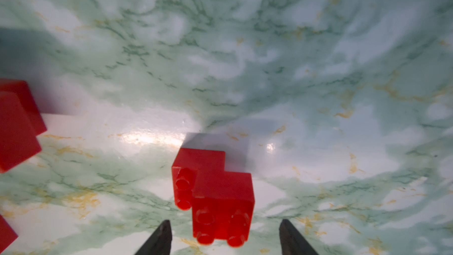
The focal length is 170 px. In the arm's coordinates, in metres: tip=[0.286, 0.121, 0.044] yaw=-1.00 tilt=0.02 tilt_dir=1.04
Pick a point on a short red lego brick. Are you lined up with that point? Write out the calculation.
Short red lego brick: at (19, 86)
Where the gripper would land: (220, 230)
Gap right in the image ≈ -0.113 m
Gap up in the image ≈ 0.068 m
Image right, in the arm's axes = (cos(yaw), sin(yaw)) = (cos(-1.00), sin(-1.00)) = (0.540, -0.841)
Image up, in the arm's axes = (-sin(yaw), cos(yaw)) = (0.841, 0.540)
Move = gap right × image right + gap up × image up = -0.113 × (0.540, -0.841) + 0.068 × (0.841, 0.540) = (-0.004, 0.132) m
New position = tip + move = (0.286, 0.121) + (-0.004, 0.132) = (0.282, 0.253) m
Length of the move = √((-0.004)² + 0.132²) = 0.132 m
Lined up (within 0.02 m)? 0.132 ≥ 0.02, so no
